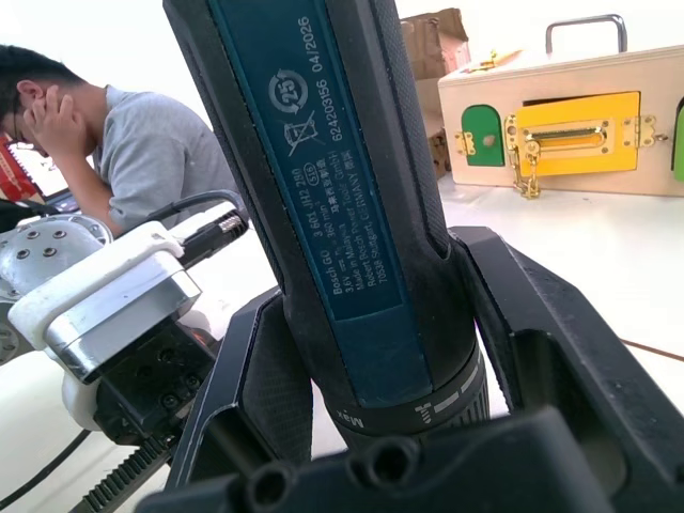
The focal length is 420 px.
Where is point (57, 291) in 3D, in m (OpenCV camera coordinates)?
(-0.081, 0.011, 0.119)

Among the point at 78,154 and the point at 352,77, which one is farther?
the point at 78,154

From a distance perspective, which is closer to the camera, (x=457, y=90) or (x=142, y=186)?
(x=457, y=90)

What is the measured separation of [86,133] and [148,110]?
0.441 ft

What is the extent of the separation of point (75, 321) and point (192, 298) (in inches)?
1.25

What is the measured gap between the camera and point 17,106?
803 millimetres

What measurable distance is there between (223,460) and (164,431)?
0.110m

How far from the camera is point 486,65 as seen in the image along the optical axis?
1.455 feet

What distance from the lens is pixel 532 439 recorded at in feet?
0.140

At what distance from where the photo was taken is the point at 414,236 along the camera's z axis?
0.216 ft

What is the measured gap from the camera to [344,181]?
6.2 cm

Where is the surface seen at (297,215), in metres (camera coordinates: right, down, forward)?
(-0.007, -0.006, 0.064)

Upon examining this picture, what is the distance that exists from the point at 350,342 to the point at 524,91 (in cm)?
41.2

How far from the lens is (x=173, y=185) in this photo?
88.6cm

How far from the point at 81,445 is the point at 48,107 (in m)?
0.842

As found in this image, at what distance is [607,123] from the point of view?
360mm

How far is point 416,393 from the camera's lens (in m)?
0.075

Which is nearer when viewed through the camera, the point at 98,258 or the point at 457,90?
the point at 98,258

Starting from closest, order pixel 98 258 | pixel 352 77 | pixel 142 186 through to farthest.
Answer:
pixel 352 77 → pixel 98 258 → pixel 142 186

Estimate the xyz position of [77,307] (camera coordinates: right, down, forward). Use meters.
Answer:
(-0.075, 0.015, 0.119)

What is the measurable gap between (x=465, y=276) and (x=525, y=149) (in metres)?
0.381

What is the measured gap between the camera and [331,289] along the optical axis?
6.8 centimetres

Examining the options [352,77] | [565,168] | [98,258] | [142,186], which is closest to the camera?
[352,77]
